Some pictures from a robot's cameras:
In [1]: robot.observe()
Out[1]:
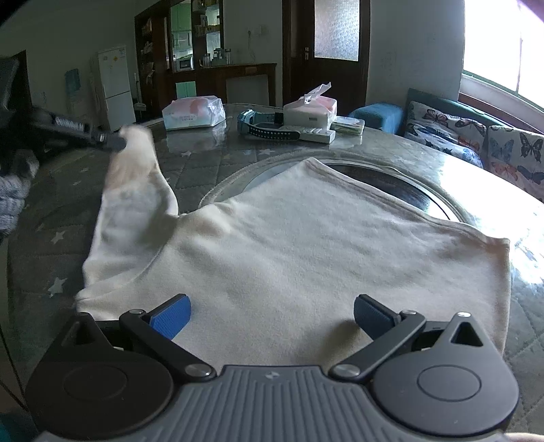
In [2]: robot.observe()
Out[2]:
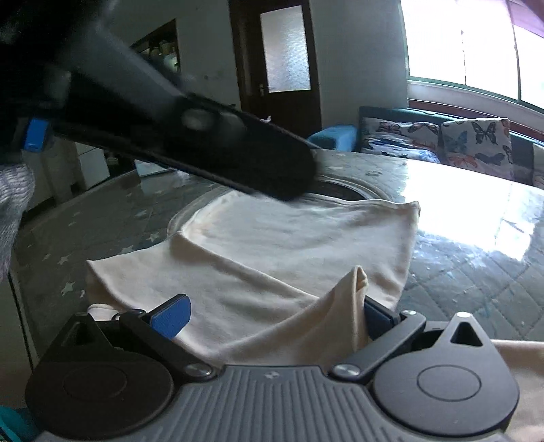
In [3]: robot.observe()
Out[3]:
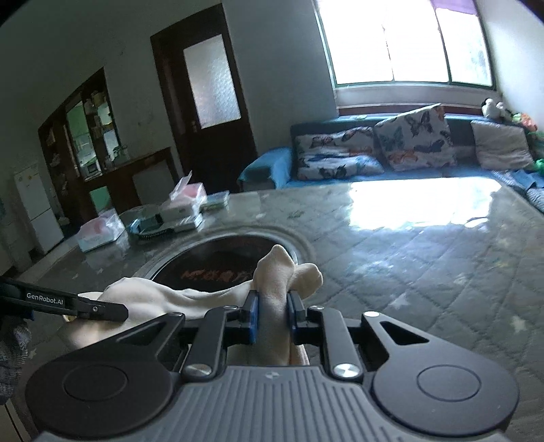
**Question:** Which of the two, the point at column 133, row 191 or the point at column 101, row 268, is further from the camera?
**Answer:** When the point at column 133, row 191 and the point at column 101, row 268 are compared by camera distance, the farther is the point at column 133, row 191.

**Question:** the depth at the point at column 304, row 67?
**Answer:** The range from the camera to the point at column 304, row 67 is 180 cm.

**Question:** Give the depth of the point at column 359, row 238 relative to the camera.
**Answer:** Measured from the camera, the point at column 359, row 238 is 36 cm away.

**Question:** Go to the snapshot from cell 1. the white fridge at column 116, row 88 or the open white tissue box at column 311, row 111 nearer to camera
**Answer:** Of the open white tissue box at column 311, row 111 and the white fridge at column 116, row 88, the one nearer the lens is the open white tissue box.

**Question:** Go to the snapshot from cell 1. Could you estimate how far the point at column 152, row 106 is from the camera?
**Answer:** The depth of the point at column 152, row 106 is 374 cm.

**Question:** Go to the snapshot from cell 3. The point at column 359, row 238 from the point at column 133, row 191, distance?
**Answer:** As the crow flies, the point at column 359, row 238 to the point at column 133, row 191 is 284 cm.

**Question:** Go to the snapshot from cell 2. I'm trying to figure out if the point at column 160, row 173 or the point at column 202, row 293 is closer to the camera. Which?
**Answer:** Of the point at column 160, row 173 and the point at column 202, row 293, the camera is closer to the point at column 202, row 293.

